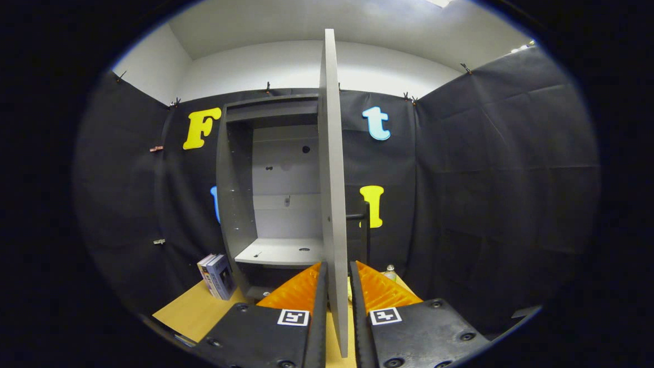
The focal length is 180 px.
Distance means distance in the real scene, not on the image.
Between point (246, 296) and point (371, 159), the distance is 38.5 inches.
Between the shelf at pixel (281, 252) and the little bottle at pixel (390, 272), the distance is 17.7 inches.
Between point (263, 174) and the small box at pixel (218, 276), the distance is 22.5 inches.
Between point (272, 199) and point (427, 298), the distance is 44.8 inches.
